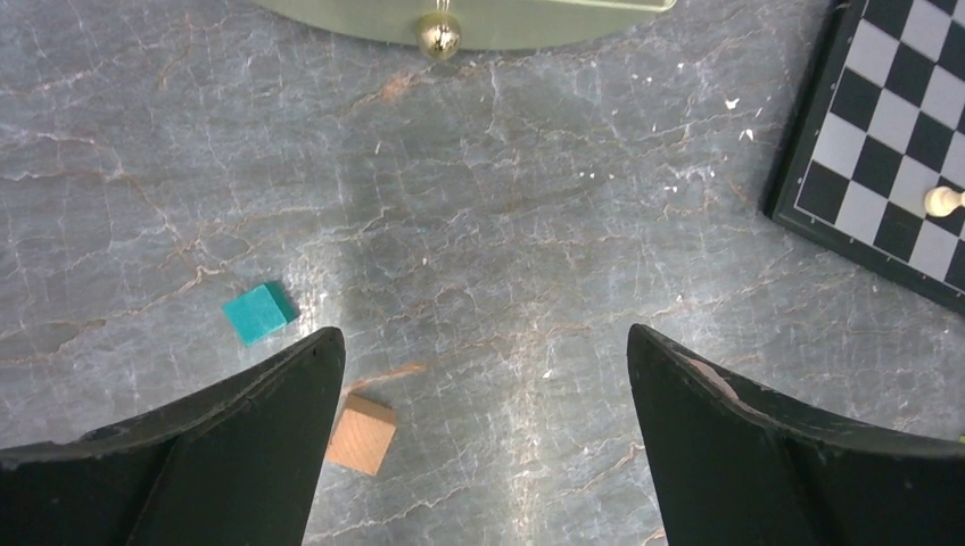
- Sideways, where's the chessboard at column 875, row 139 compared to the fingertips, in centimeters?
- Relative to the jaws, the side-to-side position of the chessboard at column 875, row 139 is 27.5 centimeters right.
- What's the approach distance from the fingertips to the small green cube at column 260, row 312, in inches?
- In the pointing direction, the distance still to close between the jaws and the small green cube at column 260, row 312 is 2.6 inches.
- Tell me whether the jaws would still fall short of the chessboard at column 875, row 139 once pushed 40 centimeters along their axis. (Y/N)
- N.
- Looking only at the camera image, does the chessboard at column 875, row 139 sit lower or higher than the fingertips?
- In the camera image, the chessboard at column 875, row 139 appears higher than the fingertips.
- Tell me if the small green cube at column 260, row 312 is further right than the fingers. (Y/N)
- N.
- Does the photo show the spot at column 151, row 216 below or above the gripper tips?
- In the photo, the spot at column 151, row 216 is above the gripper tips.
